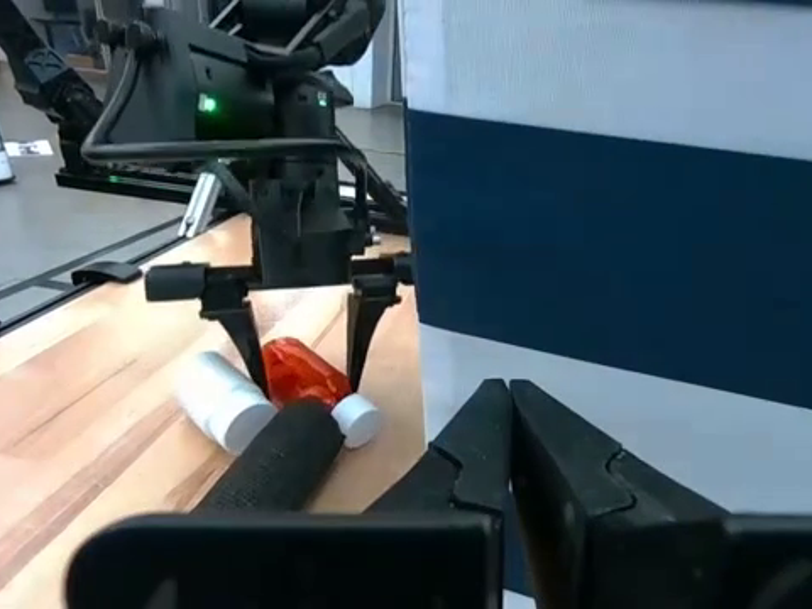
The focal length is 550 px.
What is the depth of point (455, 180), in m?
0.139
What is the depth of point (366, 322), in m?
0.356
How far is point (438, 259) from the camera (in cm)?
15.3
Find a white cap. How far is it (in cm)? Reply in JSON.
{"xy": [359, 420], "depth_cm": 33.6}
